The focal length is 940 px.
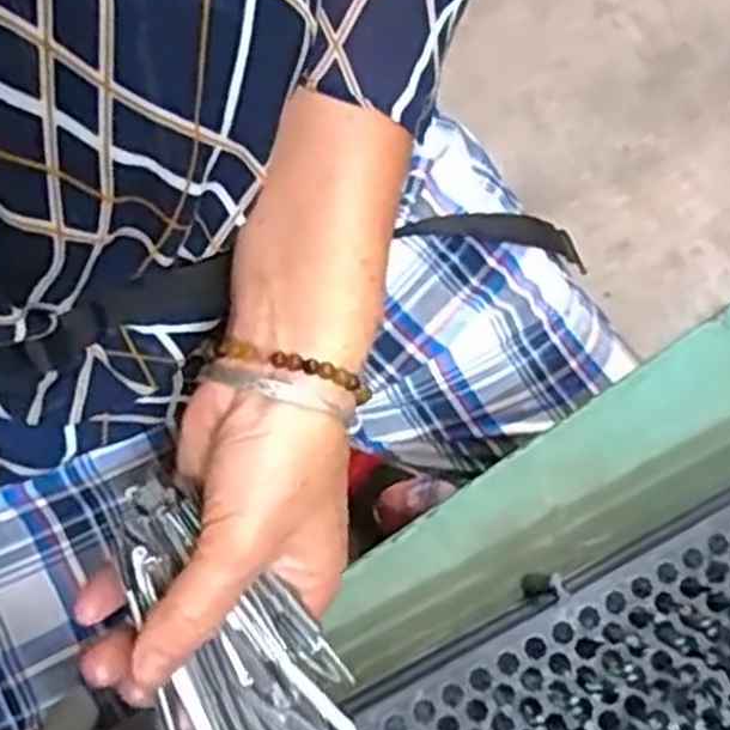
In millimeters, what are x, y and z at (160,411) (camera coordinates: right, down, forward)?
(-91, 20, 425)

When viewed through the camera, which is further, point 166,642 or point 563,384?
point 563,384

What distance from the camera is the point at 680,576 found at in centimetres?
36.3

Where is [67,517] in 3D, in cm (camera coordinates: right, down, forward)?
(-14.3, 7.3, 46.3)

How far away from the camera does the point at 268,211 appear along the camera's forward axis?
342 mm

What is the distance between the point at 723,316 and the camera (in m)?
0.45

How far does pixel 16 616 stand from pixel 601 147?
3.052 ft

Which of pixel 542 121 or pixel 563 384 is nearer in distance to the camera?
pixel 563 384

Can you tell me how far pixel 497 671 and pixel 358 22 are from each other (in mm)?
246

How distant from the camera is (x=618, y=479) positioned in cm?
43.9

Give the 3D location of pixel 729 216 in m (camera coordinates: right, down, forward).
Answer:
(0.451, -0.184, 1.134)

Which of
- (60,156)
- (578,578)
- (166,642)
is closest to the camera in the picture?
(60,156)

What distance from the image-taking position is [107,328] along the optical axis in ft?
1.27

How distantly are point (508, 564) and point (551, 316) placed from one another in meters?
0.16

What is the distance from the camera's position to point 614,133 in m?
1.17

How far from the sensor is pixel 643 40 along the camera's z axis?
119.8 centimetres

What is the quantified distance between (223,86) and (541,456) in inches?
9.65

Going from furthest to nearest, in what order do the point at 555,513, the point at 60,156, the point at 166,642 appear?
1. the point at 555,513
2. the point at 166,642
3. the point at 60,156

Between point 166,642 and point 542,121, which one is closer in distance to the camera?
point 166,642

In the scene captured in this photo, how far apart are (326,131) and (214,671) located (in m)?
0.19

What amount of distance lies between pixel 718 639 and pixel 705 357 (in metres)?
0.15

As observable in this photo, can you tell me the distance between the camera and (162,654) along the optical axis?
1.039 feet

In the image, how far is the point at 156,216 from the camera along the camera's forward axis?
0.990ft
